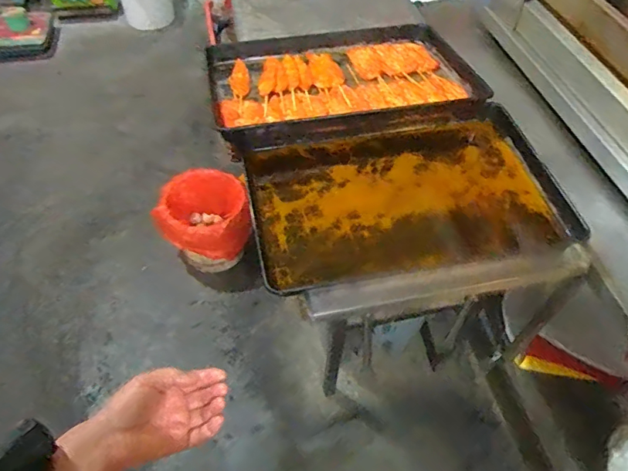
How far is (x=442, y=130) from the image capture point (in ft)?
3.595

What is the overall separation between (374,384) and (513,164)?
764 mm

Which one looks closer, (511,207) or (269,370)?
(511,207)

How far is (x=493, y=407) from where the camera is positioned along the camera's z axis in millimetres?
1368

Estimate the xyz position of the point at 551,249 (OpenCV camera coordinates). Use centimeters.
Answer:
(44.6, 2.7, 91.0)

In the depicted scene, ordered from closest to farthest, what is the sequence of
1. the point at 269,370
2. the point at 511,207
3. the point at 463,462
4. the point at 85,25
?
the point at 511,207 < the point at 463,462 < the point at 269,370 < the point at 85,25

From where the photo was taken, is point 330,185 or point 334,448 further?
point 334,448

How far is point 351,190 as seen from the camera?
0.988m

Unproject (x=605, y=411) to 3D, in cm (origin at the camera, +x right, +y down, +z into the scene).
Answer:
(75.5, 45.6, 125.7)

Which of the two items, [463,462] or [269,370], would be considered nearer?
[463,462]

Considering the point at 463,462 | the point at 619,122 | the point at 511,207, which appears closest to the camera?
the point at 511,207

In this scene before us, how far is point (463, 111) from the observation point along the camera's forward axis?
3.592 ft

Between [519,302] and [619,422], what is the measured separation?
14.84 inches

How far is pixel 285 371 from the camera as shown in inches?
58.59

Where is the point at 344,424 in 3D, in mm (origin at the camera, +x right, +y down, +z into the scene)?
(91, 554, 1422)

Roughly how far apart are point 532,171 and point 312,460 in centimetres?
97.6

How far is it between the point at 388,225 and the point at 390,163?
0.581 ft

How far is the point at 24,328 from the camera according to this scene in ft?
5.090

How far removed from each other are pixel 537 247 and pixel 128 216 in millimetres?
1479

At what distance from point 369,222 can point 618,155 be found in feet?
1.999

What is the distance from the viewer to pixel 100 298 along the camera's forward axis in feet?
5.382

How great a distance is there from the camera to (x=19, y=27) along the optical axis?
7.591 feet

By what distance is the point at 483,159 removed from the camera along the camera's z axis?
1.058 m
